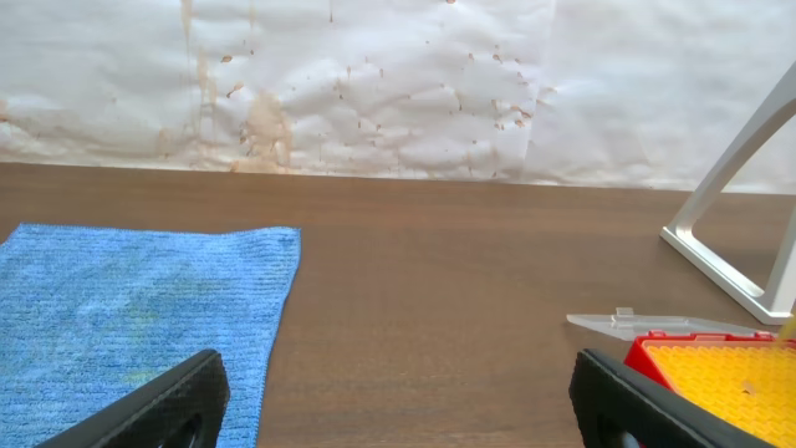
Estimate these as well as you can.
How far to the left or right of where the gripper is pointing is the tip box seen at 721,375? Roughly is fine. Answer in a sentence. To be in line with the tip box seen at 721,375, the fingertips should slide 20 cm to the right.
Is the cloth seen at 126,312 within a radius of 80 cm around the gripper fingertips? (Y/N) Y.
In the picture from the camera on the wrist, what's the up/down difference between the tip box seen at 721,375 and the gripper's direction line? Roughly is fine. Answer in a sentence. The up/down move of the end effector in its own frame that lines it up with the tip box seen at 721,375 is 12 cm down.
What's the distance from my viewpoint to the tip box seen at 721,375? Roughly is fine. Answer in a sentence. Seen from the camera, the tip box seen at 721,375 lies at a depth of 25 cm.
